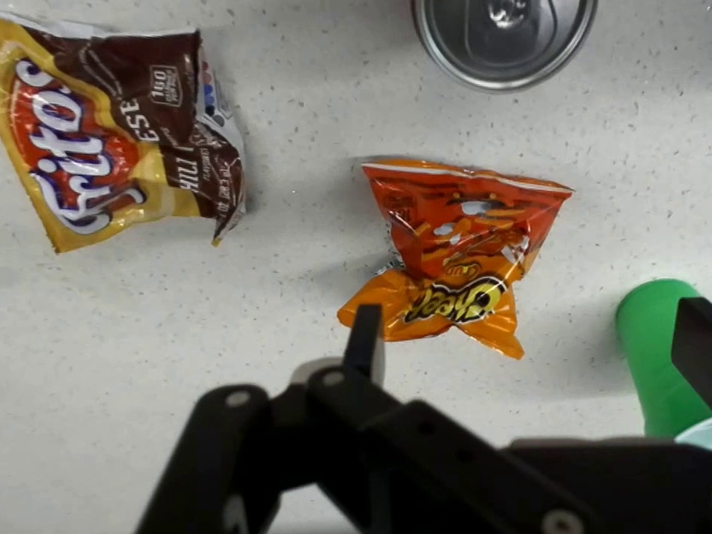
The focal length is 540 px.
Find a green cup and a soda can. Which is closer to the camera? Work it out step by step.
Green cup: at (656, 356), depth ≈ 32.1 cm
Soda can: at (504, 37), depth ≈ 16.5 cm
Compare the depths: 16.5 < 32.1
Answer: soda can
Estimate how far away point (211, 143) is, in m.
0.259
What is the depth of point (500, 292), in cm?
28.9
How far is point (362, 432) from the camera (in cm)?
9.3
